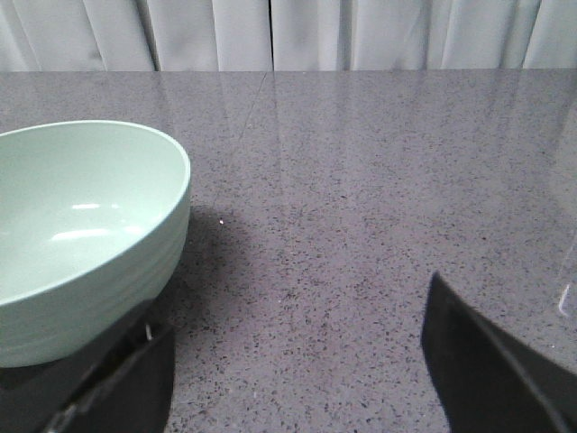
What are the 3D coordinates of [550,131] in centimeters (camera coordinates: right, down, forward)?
(30.2, -8.5, 51.1)

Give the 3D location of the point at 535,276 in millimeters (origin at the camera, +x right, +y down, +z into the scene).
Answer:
(183, 51, 327)

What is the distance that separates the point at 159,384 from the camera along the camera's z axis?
10.7cm

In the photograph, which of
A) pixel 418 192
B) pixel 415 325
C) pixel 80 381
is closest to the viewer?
pixel 80 381

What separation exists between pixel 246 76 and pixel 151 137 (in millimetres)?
407

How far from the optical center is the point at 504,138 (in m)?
0.503

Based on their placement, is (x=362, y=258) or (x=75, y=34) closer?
(x=362, y=258)

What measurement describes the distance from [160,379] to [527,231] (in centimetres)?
34.8

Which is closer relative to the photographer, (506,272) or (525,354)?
(525,354)

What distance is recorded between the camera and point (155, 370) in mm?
104

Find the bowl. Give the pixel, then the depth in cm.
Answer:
[80,225], 36.7 cm

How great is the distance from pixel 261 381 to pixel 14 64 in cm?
75.1

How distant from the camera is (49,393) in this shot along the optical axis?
7.3 cm

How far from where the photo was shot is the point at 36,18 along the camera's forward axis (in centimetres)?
71.1

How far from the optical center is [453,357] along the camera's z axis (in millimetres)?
96

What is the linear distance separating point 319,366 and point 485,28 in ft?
1.933

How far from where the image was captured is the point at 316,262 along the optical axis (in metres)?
0.349

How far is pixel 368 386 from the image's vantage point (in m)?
0.261
